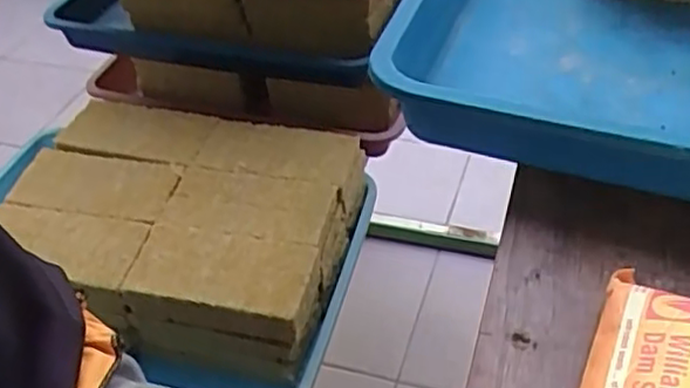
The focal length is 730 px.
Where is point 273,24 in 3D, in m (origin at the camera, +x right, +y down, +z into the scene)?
(-0.081, -0.193, 0.832)

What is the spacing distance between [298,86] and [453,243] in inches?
23.42

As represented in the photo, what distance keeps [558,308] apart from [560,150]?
7.5 cm

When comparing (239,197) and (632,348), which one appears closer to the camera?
(632,348)

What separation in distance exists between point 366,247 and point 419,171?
0.627 feet

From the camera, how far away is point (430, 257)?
1.335 m

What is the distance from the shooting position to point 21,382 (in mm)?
294

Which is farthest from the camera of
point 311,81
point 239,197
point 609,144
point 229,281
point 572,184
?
point 311,81

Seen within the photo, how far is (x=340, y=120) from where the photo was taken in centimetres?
85.2

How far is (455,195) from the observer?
1416 mm

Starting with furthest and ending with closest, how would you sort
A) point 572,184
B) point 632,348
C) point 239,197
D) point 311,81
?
point 311,81 > point 239,197 > point 572,184 > point 632,348

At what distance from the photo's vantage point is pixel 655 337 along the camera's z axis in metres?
0.262

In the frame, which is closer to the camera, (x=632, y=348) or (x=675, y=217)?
(x=632, y=348)

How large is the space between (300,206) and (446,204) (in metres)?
0.814

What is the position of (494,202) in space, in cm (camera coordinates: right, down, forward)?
(28.0, 1.5, 136.8)

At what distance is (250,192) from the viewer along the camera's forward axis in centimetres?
67.5

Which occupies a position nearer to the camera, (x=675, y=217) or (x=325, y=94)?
(x=675, y=217)

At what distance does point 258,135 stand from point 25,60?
1.446 metres

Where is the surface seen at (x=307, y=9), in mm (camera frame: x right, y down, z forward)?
(-39, -193, 766)

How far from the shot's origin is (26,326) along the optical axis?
0.307 m

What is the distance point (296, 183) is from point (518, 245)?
38.1cm

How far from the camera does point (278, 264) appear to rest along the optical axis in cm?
61.4

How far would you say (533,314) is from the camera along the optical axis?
308 millimetres
